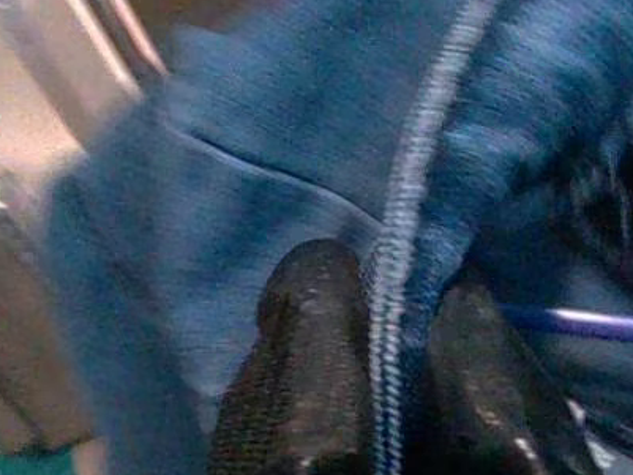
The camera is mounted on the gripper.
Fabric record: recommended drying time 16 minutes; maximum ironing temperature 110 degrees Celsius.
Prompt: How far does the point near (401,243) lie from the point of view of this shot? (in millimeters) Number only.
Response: 74

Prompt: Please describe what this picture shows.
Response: The picture shows a close, slightly blurred view of two dark gripper fingers at a piece of blue fabric with a thick, lighter stitched seam, with a shiny purple rod-like object at the right.

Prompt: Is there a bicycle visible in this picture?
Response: No, there is no bicycle visible in the picture.

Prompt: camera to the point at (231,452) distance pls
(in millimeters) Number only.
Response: 64

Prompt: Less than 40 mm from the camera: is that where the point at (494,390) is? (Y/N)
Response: N.

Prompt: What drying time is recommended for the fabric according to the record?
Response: The recommended drying time for the fabric is 16 minutes.

